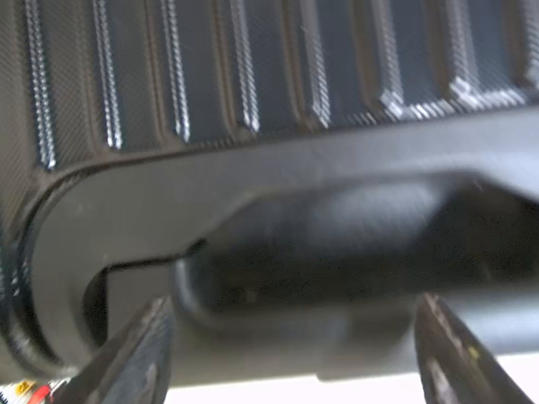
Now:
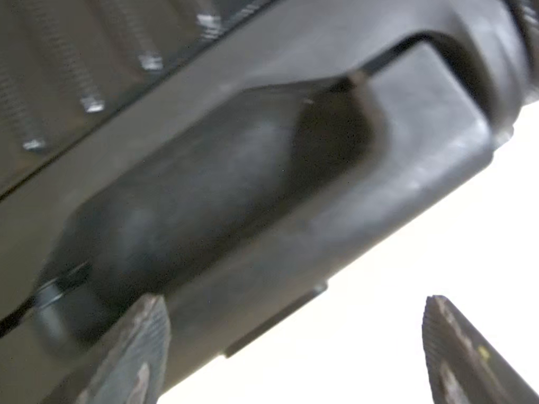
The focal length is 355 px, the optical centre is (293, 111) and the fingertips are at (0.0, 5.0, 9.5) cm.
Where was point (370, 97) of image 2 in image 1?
out of view
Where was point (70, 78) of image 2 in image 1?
[312, 80]
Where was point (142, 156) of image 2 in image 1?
[337, 182]
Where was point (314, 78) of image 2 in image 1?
[533, 191]
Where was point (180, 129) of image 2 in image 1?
[382, 174]
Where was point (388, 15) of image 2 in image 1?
out of view
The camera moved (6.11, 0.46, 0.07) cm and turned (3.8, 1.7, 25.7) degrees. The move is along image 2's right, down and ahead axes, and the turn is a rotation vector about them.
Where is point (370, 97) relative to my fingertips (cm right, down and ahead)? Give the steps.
Same point in image 1: out of view, so can't triangulate
Estimated depth ≈ 10.3 cm
Right of the camera = (x - centre x) · depth / focal length = (370 - 293) · 10.3 / 355 = 2.2 cm
Down from the camera = (y - centre y) · depth / focal length = (97 - 111) · 10.3 / 355 = -0.4 cm
Offset = (right, down, depth) - fingertips = (2.2, -0.4, 10.3) - (0.0, 5.0, 9.5) = (2.2, -5.4, 0.8) cm
Is that point where the fingertips would close? no
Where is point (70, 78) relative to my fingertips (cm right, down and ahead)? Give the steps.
Same point in image 1: (312, 80)
Lens distortion: small
Corrected for the turn = (312, 80) rotated by (-3.8, -1.7, -25.7) degrees = (292, 100)
Parallax in x = 292 - 70 = 222 px
Pixels from centre = 292 - 293 = -1 px
Depth = (focal length · move right - pixels from centre · move ahead) / parallax = (355 · 6.11 - (-1) · 0.07) / 222 = (2169.05 - (-0.07)) / 222 = 2169.12 / 222 = 9.8 cm
Right of the camera = (x - centre x) · depth / focal length = (70 - 293) · 9.8 / 355 = -6.2 cm
Down from the camera = (y - centre y) · depth / focal length = (78 - 111) · 9.8 / 355 = -0.9 cm
Offset = (right, down, depth) - fingertips = (-6.2, -0.9, 9.8) - (0.0, 5.0, 9.5) = (-6.2, -5.9, 0.3) cm
Is that point where the fingertips would close? no
